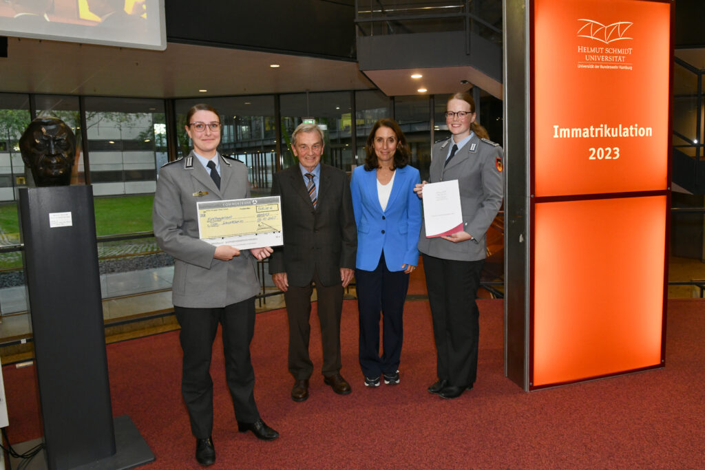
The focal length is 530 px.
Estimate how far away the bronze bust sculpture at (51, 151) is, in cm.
239.8
